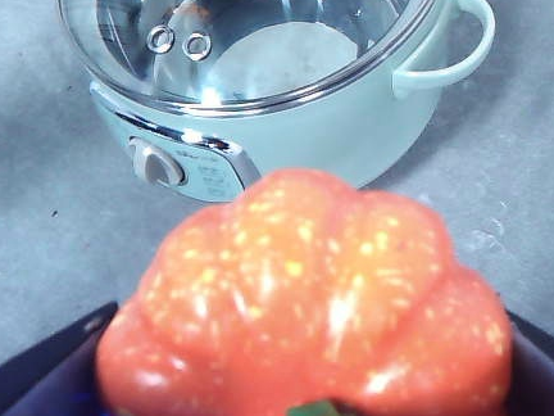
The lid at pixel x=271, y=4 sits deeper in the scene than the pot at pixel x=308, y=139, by 0.143 m.
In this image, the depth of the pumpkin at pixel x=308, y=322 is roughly 0.088 m.
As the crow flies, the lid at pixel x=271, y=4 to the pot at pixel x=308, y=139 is 0.192 m.
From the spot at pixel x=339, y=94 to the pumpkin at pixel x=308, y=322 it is 0.235 m.
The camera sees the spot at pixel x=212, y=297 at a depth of 0.090 m.
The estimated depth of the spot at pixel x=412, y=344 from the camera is 0.089 m.
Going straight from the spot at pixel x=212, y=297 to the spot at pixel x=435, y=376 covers 0.036 m.
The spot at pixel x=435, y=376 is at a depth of 0.087 m.
